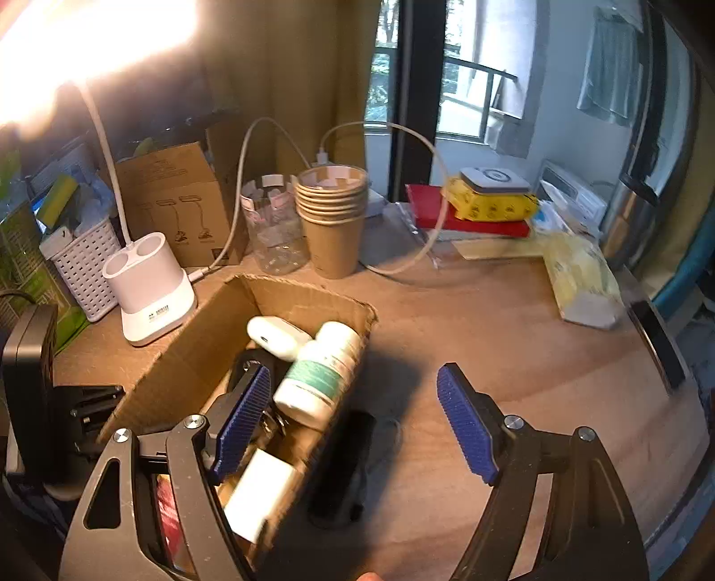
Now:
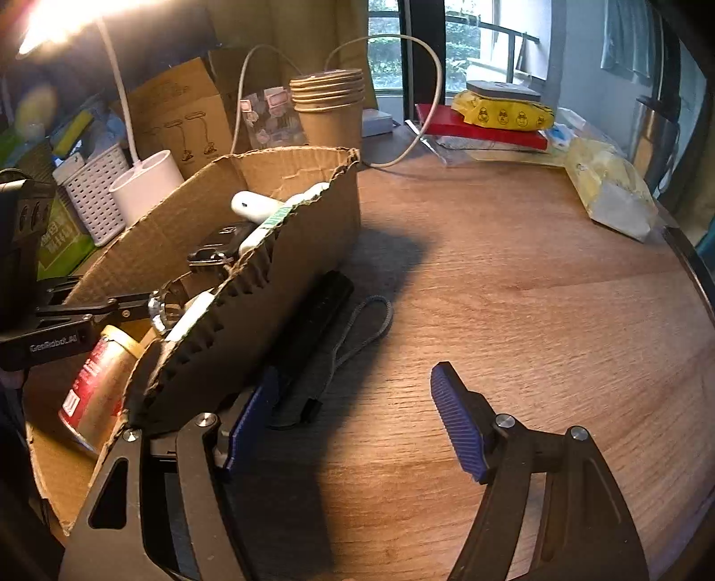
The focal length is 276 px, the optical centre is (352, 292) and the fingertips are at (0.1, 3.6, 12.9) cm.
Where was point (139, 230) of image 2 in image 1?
[162, 363]
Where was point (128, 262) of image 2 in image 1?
[156, 392]
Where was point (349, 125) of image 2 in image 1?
[353, 237]
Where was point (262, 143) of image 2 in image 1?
[262, 243]
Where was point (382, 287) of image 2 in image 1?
[388, 413]
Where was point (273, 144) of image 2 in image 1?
[274, 245]
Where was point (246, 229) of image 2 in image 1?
[271, 367]
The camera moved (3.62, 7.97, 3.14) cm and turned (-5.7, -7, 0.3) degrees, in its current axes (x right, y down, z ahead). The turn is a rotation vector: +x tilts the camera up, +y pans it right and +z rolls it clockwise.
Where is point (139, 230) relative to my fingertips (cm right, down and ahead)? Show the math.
In image 1: (162, 363)
Lens distortion: too large to triangulate
Depth by eye ≈ 15.2 cm
Right of the camera ≈ -15.5 cm
Down from the camera ≈ -4.5 cm
Offset = (right, down, depth) - fingertips = (-15.5, -4.5, 15.2) - (0.1, 3.6, 12.9) = (-15.6, -8.1, 2.3) cm
If I closed now, would that point be between the fingertips? no
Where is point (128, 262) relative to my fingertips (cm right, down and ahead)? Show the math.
In image 1: (156, 392)
Lens distortion: too large to triangulate
Depth by eye ≈ 14.9 cm
Right of the camera ≈ -16.1 cm
Down from the camera ≈ -2.2 cm
Offset = (right, down, depth) - fingertips = (-16.1, -2.2, 14.9) - (0.1, 3.6, 12.9) = (-16.2, -5.8, 2.0) cm
If I closed now, would that point be between the fingertips? no
